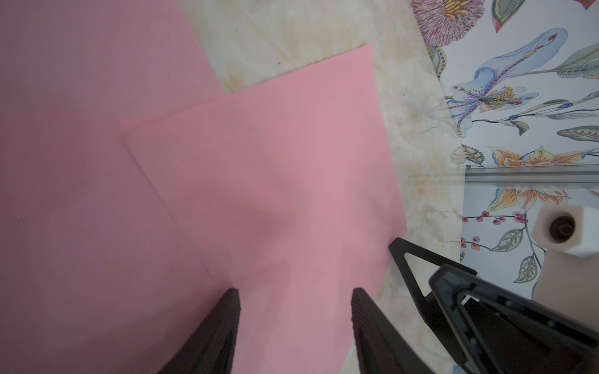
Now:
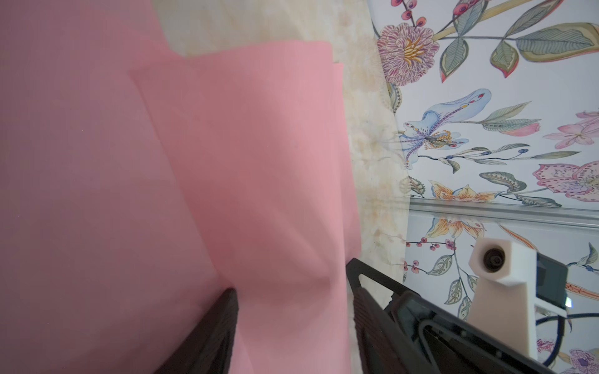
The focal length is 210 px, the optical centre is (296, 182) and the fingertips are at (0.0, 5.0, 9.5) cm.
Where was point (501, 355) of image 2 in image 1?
[554, 325]
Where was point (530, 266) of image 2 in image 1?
out of view
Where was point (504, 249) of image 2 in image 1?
[575, 216]
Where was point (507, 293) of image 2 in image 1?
[581, 264]
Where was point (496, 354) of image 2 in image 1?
[547, 323]
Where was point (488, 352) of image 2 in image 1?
[539, 322]
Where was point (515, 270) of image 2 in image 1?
[588, 239]
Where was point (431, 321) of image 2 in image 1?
[472, 292]
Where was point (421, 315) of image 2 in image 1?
[460, 286]
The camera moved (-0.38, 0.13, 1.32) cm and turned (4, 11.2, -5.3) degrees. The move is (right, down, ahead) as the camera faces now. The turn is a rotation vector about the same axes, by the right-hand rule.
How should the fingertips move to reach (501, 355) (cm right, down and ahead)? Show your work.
Same point in image 1: (554, 325)
Lens distortion: small
With the camera's turn undone = (554, 325) rotated by (-4, -11.2, 5.3) degrees = (467, 337)
Shift in x = 467 - 501 = -34 px
Pixels from centre = 467 - 296 = 171 px
Depth = (focal length * move right - pixels from centre * move ahead) / shift = (210 * (-0.38) - 171 * 1.32) / (-34) = (-79.8 - 225.72) / (-34) = -305.52 / (-34) = 9.0 cm
Right of the camera ~ 8.8 cm
Down from the camera ~ 7.0 cm
From the fingertips = (right, down, depth) - fingertips = (8.8, 7.0, 9.0) - (0.0, 5.0, 9.5) = (8.8, 2.0, -0.5) cm
Between the fingers? no
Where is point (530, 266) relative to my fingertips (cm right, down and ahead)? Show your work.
Same point in image 1: out of view, so can't triangulate
Depth ~ 14.7 cm
Right of the camera ~ 16.4 cm
Down from the camera ~ 5.6 cm
From the fingertips = (right, down, depth) - fingertips = (16.4, 5.6, 14.7) - (0.0, 5.0, 9.5) = (16.4, 0.6, 5.2) cm
Between the fingers? no
